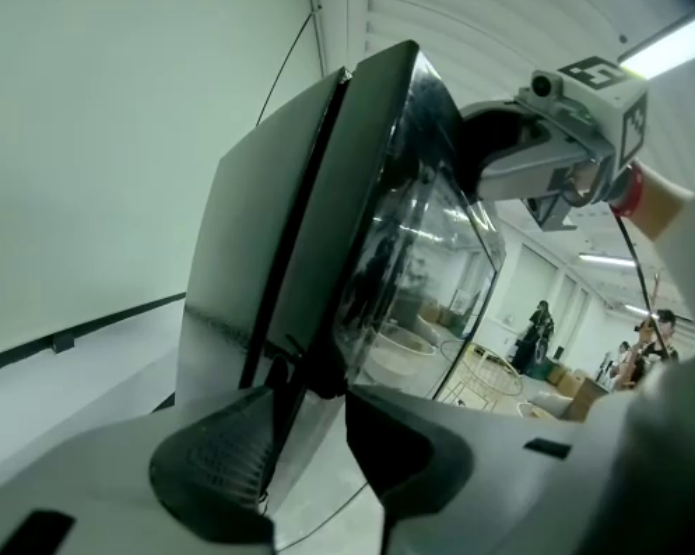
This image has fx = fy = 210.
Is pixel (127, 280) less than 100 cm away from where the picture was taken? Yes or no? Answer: yes
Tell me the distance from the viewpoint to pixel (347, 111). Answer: 10.8 cm
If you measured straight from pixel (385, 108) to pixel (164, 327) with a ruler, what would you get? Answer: 106.2 cm
